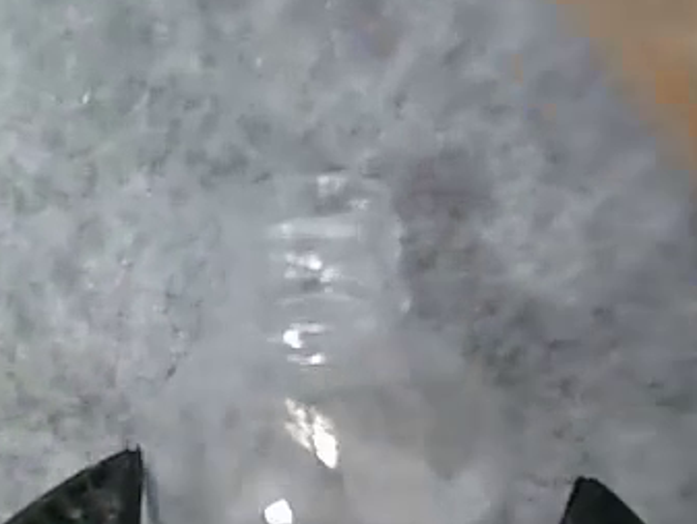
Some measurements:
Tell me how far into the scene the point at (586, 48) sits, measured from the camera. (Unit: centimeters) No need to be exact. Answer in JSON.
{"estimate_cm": 12}
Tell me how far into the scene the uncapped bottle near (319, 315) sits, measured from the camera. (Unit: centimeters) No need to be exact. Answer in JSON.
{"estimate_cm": 12}
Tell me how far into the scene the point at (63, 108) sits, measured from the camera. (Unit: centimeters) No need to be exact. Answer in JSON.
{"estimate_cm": 12}
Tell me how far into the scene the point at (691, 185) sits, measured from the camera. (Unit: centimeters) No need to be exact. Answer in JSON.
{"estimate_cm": 13}
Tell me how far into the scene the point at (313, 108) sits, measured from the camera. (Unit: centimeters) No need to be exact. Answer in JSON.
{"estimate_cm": 12}
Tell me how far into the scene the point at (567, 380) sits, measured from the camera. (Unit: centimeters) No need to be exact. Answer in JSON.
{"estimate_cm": 14}
